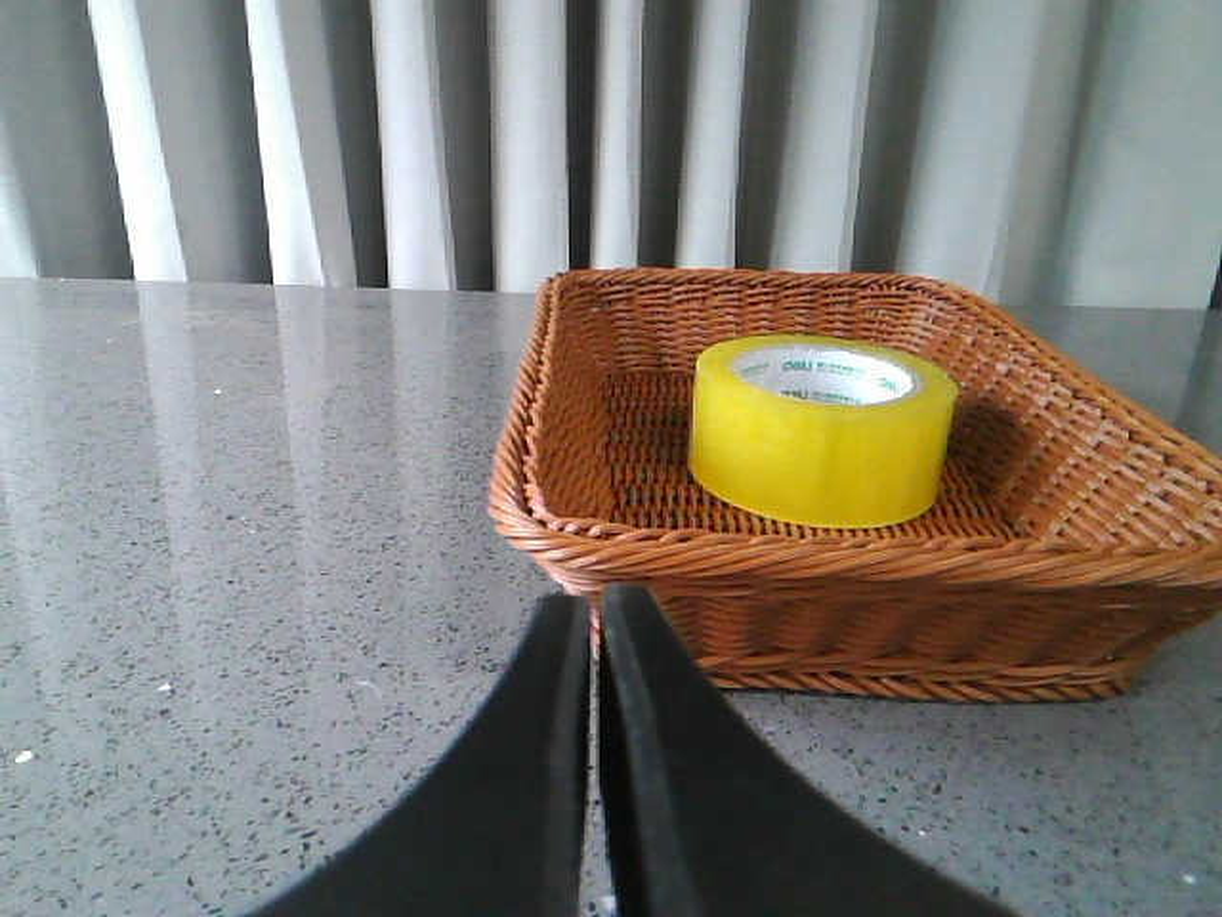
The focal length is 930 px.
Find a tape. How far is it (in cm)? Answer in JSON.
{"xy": [816, 430], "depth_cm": 36.5}
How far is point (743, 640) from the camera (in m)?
0.28
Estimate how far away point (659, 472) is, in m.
0.43
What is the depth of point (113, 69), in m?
0.70
